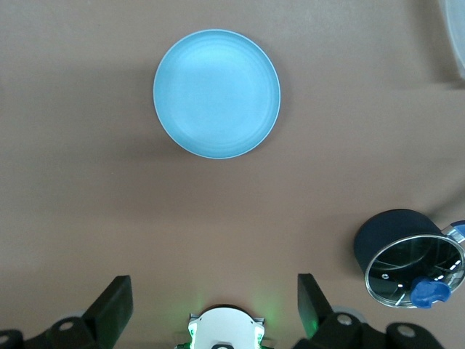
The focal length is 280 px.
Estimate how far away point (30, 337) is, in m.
0.77
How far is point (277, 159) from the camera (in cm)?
50.3
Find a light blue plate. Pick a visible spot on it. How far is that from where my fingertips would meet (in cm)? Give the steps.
Where the fingertips would meet: at (215, 278), depth ≈ 16.4 cm
Light blue plate: at (216, 94), depth ≈ 45.6 cm
Forward = object depth − fingertip depth = 45.6 − 16.4 = 29.2 cm
Right of the fingertips ≈ -1.7 cm
Down from the fingertips ≈ -19.2 cm
Straight-line distance = √(forward² + right² + down²) = √(29.2² + (-1.7)² + (-19.2)²) = 35.0 cm
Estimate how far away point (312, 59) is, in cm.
42.9
